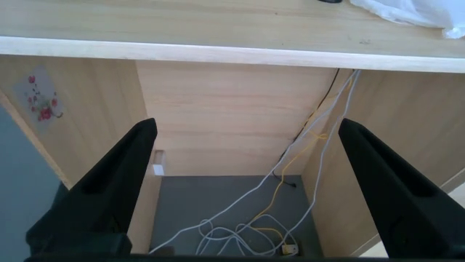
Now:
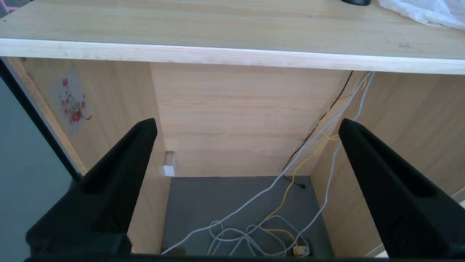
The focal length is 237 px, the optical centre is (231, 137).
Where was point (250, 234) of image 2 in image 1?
[239, 233]
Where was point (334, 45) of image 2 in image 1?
[295, 42]
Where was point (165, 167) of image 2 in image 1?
[154, 166]
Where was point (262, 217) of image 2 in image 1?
[252, 216]
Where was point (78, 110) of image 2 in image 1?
[48, 108]
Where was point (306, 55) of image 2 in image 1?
[264, 52]
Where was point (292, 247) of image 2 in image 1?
[281, 246]
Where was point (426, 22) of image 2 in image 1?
[393, 19]
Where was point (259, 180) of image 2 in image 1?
[249, 179]
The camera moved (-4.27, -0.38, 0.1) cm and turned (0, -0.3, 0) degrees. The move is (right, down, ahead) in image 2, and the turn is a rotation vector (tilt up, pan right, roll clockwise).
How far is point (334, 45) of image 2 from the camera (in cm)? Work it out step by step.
In image 1: (295, 42)
Lens distortion: small
Without the rotation = (295, 42) rotated by (0, 0.3, 0) degrees = (296, 42)
Shift in x = 296 - 334 = -38 px
Pixels from centre = 296 - 231 = 65 px
Depth = (focal length * move right - pixels from centre * move ahead) / shift = (237 * (-4.27) - 65 * 0.1) / (-38) = (-1011.99 - 6.5) / (-38) = -1018.49 / (-38) = 26.8 cm
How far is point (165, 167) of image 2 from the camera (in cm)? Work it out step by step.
In image 1: (154, 166)
Lens distortion: small
Without the rotation = (154, 166) rotated by (0, 0.3, 0) degrees = (155, 166)
Shift in x = 155 - 165 = -10 px
Pixels from centre = 155 - 231 = -76 px
Depth = (focal length * move right - pixels from centre * move ahead) / shift = (237 * (-4.27) - (-76) * 0.1) / (-10) = (-1011.99 - (-7.6)) / (-10) = -1004.39 / (-10) = 100.4 cm
